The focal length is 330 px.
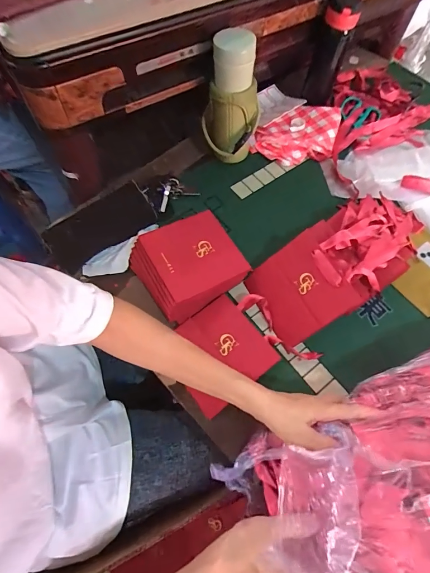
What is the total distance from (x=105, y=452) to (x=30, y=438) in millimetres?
144

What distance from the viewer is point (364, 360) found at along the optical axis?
1.751ft

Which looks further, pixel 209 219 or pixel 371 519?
pixel 209 219

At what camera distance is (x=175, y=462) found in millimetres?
527

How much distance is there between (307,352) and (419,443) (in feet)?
0.622

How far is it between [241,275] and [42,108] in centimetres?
39.3

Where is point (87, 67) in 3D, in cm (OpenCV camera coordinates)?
(-17.7, -30.3, 46.3)

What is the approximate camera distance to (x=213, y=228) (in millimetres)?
568

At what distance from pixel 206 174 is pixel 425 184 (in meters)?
0.428

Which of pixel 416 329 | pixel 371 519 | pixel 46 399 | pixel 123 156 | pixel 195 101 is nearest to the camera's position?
pixel 371 519

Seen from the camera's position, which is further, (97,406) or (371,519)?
(97,406)

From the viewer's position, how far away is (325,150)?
697 millimetres

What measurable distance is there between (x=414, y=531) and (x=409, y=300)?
0.359 metres

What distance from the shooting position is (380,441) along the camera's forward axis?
1.248 feet

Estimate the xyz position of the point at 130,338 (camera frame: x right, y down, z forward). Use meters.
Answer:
(-0.101, 0.061, 0.397)

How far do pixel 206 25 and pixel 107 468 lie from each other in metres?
0.714

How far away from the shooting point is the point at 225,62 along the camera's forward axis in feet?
1.754

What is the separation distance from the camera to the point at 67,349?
0.580m

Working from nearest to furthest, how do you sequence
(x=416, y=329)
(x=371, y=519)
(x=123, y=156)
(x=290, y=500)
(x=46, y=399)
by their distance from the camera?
(x=371, y=519)
(x=290, y=500)
(x=46, y=399)
(x=416, y=329)
(x=123, y=156)

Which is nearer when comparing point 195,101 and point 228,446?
point 228,446

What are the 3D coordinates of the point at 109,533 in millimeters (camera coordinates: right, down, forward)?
(-159, 373, 504)

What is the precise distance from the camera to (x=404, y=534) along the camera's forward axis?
1.090 feet

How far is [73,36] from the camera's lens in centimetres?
43.4
